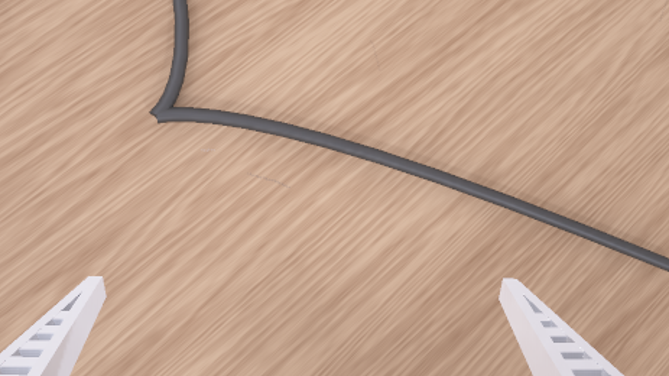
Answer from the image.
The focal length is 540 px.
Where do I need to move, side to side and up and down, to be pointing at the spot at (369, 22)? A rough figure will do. right: 3 centimeters; up: 4 centimeters
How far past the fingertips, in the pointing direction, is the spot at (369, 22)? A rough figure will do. ~13 centimeters
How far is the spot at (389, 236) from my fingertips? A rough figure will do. ~10 centimeters
